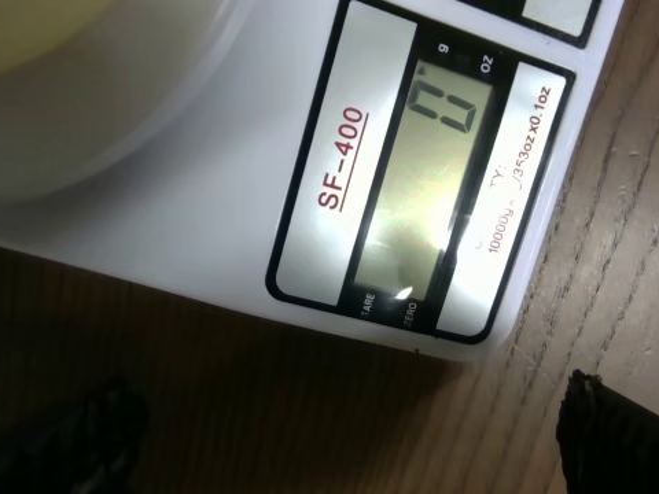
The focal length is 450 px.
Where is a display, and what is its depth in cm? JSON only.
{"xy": [446, 100], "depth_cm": 10.0}
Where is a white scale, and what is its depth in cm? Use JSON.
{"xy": [331, 205], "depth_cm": 9.9}
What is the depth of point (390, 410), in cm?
12.9
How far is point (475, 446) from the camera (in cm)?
13.1
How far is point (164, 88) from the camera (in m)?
0.086
